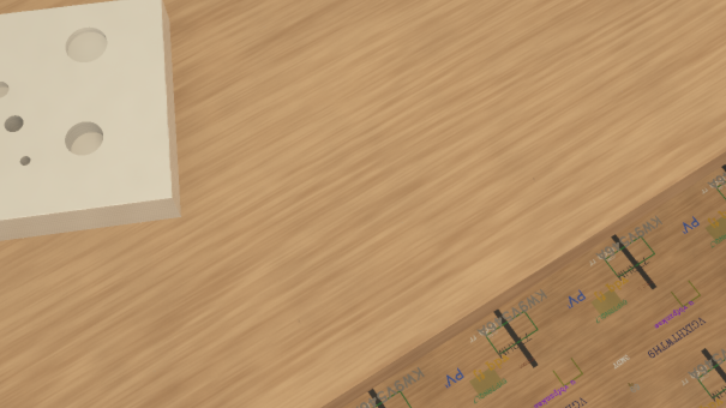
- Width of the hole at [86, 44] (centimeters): 2.4
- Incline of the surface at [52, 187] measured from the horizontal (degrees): 0
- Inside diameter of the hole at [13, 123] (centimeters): 1.1
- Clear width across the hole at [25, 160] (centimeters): 0.6
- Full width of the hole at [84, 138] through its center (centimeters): 2.2
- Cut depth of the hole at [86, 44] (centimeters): 0.6
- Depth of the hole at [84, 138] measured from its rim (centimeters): 1.3
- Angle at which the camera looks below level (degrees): 66
